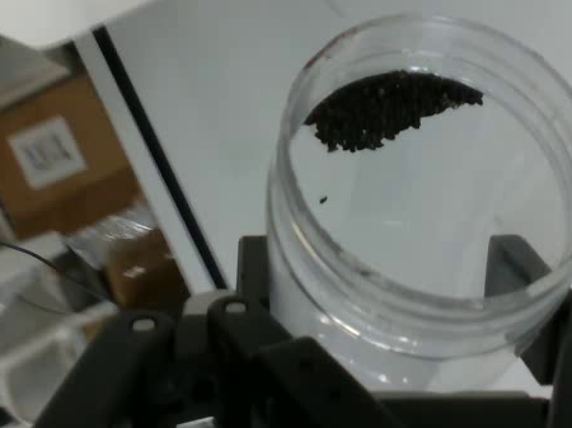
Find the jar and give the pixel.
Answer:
(437, 192)

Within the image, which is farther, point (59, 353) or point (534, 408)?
point (59, 353)

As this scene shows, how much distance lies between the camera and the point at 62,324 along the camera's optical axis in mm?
2841

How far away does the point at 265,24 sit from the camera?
1.084 metres

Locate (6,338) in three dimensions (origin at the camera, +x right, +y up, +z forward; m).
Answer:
(-0.988, -0.441, 2.732)

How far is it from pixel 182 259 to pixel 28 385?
6.041ft

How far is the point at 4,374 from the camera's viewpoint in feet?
8.913

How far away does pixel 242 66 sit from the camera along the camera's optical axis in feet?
3.614

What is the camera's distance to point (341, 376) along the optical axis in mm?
112

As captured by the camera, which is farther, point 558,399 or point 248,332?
point 248,332

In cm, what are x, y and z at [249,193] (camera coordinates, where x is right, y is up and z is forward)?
(-5.4, 3.0, 114.5)

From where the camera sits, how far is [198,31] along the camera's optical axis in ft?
3.593

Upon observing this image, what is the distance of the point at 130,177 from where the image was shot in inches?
52.38

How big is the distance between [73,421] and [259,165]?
102.8 cm

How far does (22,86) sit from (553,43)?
78.0 centimetres

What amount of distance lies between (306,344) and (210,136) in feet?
3.368

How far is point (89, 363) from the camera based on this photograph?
124mm

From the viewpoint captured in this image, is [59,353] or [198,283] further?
[59,353]
